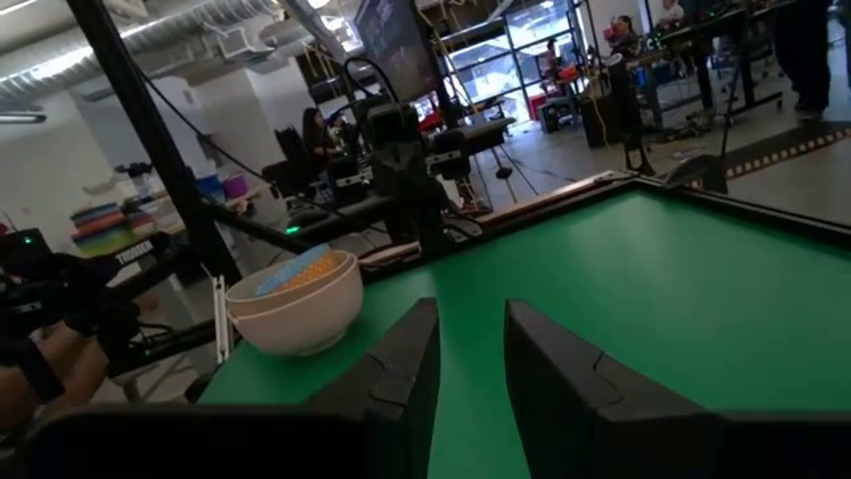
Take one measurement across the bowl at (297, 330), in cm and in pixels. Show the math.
Real size: about 14.8 cm
Opposite edges: (249, 342), (362, 295)
Size in the image = sqrt((362 - 249)^2 + (342 - 295)^2) = 122 px
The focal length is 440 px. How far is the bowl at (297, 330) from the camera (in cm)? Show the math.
Depth = focal length * real size / size in the image = 440 * 14.8 / 122 = 53.4 cm
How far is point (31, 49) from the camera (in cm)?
334.9
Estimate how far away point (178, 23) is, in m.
3.876
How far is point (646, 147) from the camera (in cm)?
392.8
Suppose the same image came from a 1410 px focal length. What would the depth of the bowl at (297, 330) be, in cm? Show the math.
Depth = focal length * real size / size in the image = 1410 * 14.8 / 122 = 171.0 cm
